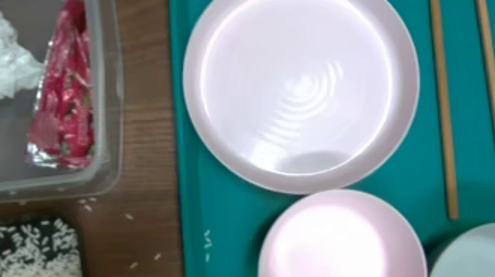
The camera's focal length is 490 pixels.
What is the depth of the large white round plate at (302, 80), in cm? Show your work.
True size ≈ 18.5 cm
Edge pixels: (183, 78), (417, 78)
Size in the image = 417 − 183 = 234 px
Distance from the camera = focal length × true size ÷ size in the image = 490 × 18.5 ÷ 234 = 38.7 cm
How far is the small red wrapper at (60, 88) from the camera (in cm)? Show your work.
True size ≈ 12.1 cm
Edge pixels: (60, 12), (60, 166)
Size in the image = 166 − 12 = 154 px
Distance from the camera = focal length × true size ÷ size in the image = 490 × 12.1 ÷ 154 = 38.5 cm
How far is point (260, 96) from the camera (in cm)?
40.0
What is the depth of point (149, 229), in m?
0.397
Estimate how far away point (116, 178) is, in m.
0.395
